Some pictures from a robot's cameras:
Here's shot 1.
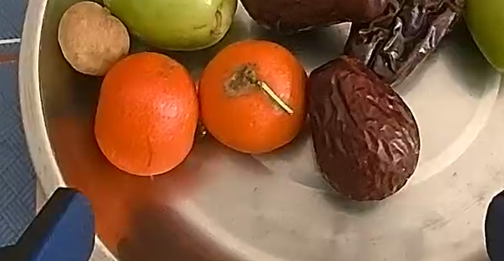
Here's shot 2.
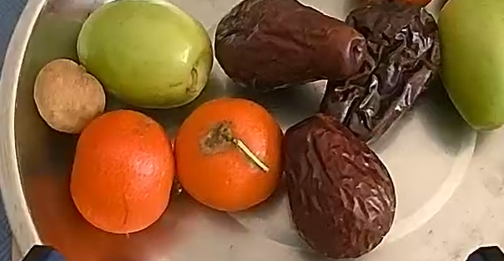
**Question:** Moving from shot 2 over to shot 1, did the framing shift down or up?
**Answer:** down

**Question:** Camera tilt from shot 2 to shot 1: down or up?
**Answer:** down

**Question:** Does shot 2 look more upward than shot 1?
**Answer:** yes

